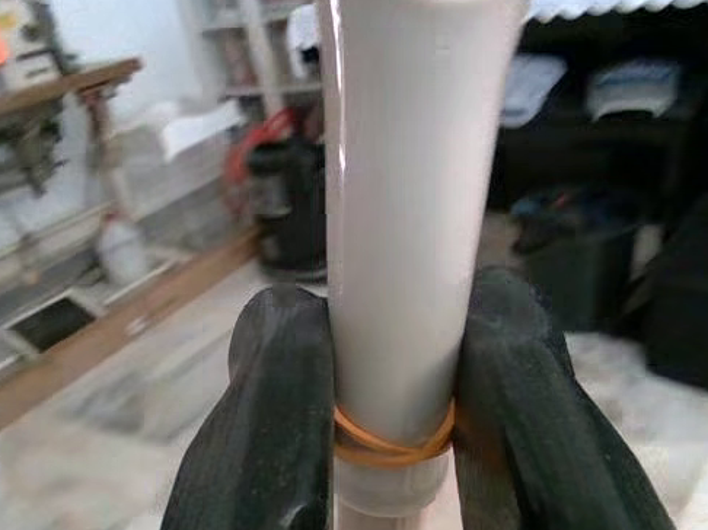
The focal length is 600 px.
Which one's further back, the broom handle near (386, 227) or the spot at pixel (431, 478)?
Answer:
That's the spot at pixel (431, 478).
What depth does the camera see the spot at pixel (462, 222) at?
Answer:
Estimated at 75 millimeters.
I need to know which of the spot at pixel (380, 513) and the spot at pixel (420, 76) is farther from the camera.
Answer:
It's the spot at pixel (380, 513).
Let me know the depth of the spot at pixel (338, 337).
Answer:
The camera is 83 millimeters from the spot at pixel (338, 337).
What's the z-distance of the spot at pixel (461, 130) from the camera?
Answer:
66 millimeters from the camera.
Is the spot at pixel (443, 344) less than 40 millimeters away from where the picture was taken?
Answer:
no
